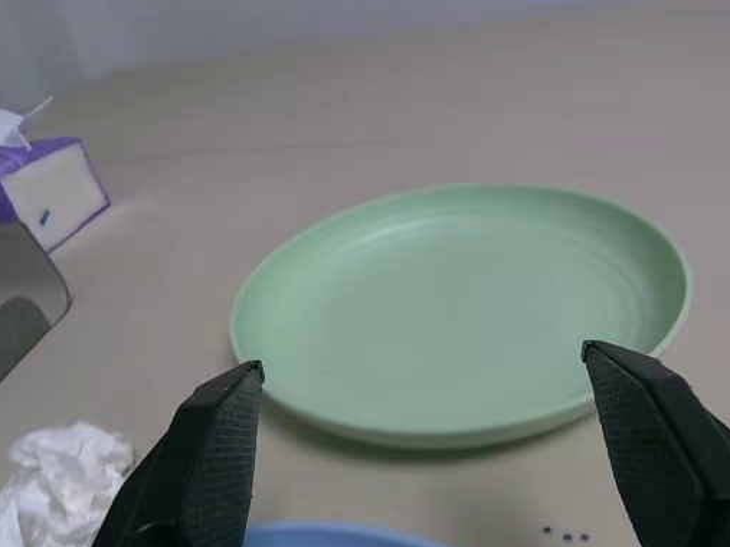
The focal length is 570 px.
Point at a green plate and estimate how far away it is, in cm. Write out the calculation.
Location: (467, 307)
Endpoints: (235, 355), (689, 279)
Size in the image = √((689 − 235)² + (355 − 279)²) = 460 px
Real size ≈ 19.3 cm
Distance from the camera = focal length × real size ÷ size in the image = 570 × 19.3 ÷ 460 = 23.9 cm
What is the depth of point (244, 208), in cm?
43.0
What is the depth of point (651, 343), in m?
0.218
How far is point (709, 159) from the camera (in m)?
0.356
